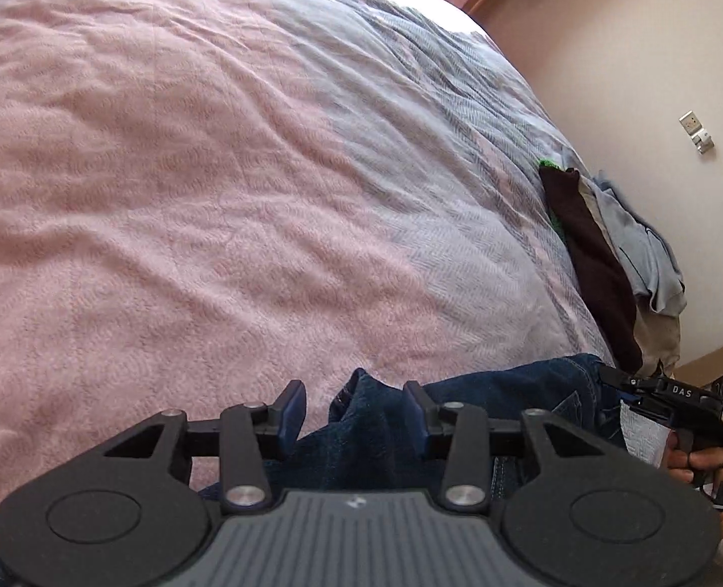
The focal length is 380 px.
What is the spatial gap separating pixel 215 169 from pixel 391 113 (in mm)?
249

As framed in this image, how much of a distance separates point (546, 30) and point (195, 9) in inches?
75.29

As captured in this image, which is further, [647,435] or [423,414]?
[647,435]

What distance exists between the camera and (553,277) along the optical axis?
0.447 metres

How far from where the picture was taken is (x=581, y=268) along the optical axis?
52.4 cm

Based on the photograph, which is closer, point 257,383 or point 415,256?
point 257,383

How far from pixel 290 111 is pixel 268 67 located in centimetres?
7.9

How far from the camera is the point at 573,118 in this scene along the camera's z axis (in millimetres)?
1457

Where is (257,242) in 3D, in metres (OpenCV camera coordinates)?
(-0.069, -0.035, 0.242)

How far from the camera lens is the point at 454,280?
0.328 m

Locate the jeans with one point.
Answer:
(493, 395)

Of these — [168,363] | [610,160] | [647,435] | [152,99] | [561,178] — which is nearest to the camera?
[168,363]

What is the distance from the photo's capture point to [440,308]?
0.986 ft

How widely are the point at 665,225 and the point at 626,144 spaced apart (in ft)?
1.311

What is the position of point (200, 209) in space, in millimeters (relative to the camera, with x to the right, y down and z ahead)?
(-106, -56, 226)

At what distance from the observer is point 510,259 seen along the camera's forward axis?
0.394m

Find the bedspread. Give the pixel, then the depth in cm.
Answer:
[215,205], 23.4 cm

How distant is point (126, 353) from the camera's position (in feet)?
0.535

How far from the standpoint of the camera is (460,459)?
72 mm
